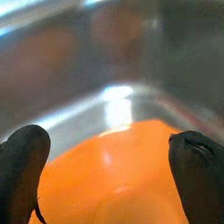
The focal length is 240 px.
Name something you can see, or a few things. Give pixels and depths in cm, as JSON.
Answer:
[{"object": "bowl", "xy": [124, 204], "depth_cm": 27.5}]

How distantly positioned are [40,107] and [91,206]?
5.88 inches

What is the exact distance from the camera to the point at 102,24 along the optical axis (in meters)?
0.311

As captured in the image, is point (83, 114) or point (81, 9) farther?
point (83, 114)

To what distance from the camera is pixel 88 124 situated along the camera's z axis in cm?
34.9

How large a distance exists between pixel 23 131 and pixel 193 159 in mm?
62

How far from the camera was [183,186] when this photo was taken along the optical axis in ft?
0.286

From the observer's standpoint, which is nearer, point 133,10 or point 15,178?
point 15,178

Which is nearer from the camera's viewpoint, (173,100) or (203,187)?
(203,187)

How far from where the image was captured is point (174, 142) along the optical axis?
0.097 metres

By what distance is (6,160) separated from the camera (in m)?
0.066

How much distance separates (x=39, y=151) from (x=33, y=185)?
0.013m

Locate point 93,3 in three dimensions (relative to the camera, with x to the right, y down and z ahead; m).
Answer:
(-0.024, -0.135, 0.299)

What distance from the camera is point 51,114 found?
0.339m

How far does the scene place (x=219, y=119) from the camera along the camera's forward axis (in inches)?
12.08

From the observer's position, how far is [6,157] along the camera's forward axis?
0.068 m

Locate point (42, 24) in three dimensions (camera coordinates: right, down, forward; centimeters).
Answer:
(-8.3, -10.4, 27.7)

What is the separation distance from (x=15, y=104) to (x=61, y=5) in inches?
5.49
